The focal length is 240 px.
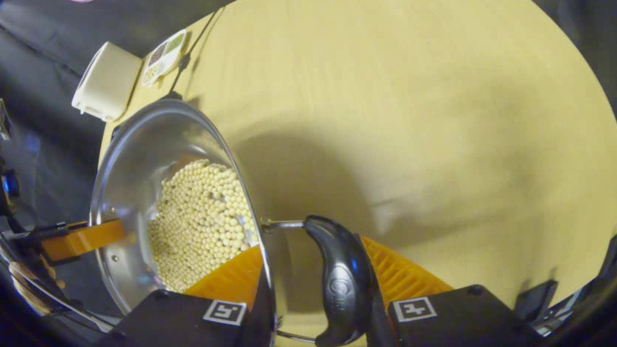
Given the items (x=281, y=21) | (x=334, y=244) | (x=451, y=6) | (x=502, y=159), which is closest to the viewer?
(x=334, y=244)

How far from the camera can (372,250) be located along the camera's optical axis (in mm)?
127

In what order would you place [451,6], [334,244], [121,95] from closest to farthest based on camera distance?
[334,244] → [451,6] → [121,95]

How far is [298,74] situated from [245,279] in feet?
0.955

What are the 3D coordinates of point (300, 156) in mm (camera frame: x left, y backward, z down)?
(9, -278, -22)

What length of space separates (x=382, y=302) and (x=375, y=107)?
0.228m

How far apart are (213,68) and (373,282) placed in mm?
447

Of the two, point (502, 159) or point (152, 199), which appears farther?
point (152, 199)

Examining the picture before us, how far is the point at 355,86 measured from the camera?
10.42 inches

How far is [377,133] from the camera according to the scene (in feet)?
0.808

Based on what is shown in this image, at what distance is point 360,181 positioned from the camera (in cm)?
24.6

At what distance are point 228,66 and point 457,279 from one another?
48.2 centimetres

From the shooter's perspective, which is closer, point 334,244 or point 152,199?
point 334,244

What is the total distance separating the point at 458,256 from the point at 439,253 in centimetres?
2.2

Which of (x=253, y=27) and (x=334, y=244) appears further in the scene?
(x=253, y=27)

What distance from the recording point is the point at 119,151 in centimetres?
20.3

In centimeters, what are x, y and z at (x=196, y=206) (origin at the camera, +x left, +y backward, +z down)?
(11.3, -22.4, 4.1)

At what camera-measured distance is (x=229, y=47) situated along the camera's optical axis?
1.239 feet

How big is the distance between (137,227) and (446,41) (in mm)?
480

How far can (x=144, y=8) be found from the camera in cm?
34.3

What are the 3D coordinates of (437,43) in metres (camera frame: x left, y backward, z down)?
(-0.167, -0.228, -0.182)

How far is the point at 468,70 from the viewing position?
0.210 m

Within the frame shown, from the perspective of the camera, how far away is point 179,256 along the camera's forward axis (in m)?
0.222
